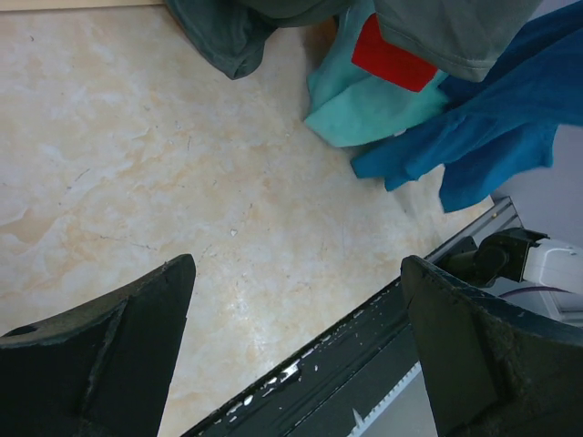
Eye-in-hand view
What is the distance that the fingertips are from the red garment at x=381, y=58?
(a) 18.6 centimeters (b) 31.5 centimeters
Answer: b
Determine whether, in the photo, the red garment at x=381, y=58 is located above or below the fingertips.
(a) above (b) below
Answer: a
